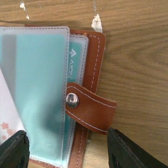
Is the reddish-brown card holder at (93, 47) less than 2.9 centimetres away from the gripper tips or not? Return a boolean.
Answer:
false
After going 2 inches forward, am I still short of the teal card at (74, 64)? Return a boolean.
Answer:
false
